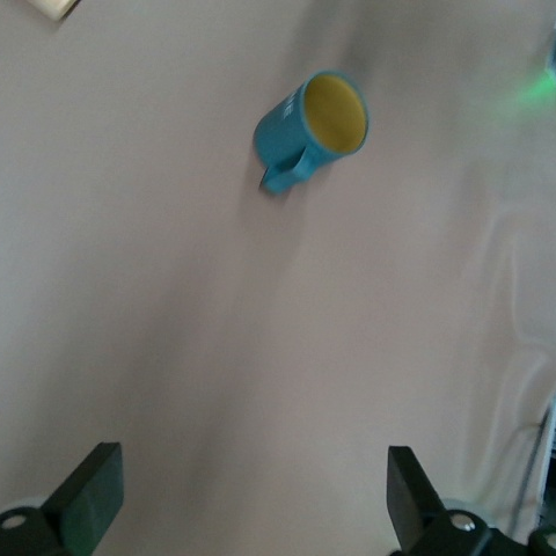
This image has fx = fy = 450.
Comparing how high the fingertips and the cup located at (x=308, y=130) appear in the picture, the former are lower.
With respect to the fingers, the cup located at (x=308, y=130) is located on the right.
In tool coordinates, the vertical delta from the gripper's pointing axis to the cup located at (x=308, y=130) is 7.0 inches up.
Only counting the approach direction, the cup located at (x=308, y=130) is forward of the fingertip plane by 10.1 inches.
